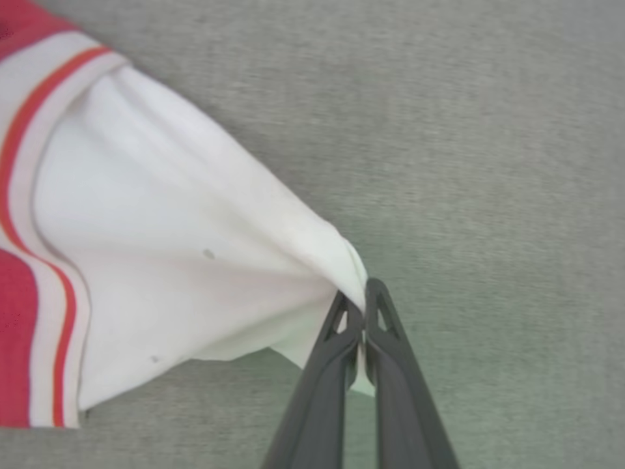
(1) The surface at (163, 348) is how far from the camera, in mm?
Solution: The depth is 121 mm.
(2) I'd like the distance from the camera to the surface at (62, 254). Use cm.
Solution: Roughly 12.1 cm from the viewpoint.
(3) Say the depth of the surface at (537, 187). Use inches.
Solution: I'd say 5.4 in.
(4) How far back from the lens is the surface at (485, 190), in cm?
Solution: It's roughly 13.4 cm from the lens.
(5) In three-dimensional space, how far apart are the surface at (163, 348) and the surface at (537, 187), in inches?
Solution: 6.7 in or so.
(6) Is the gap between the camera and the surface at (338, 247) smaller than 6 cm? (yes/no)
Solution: No.
